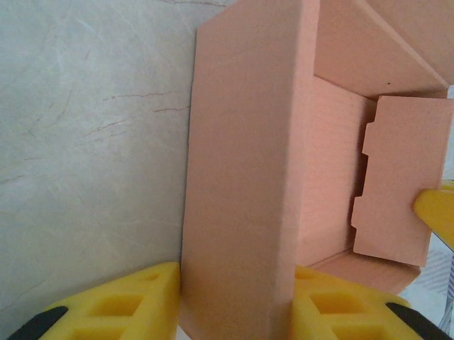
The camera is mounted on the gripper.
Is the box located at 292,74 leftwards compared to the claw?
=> nope
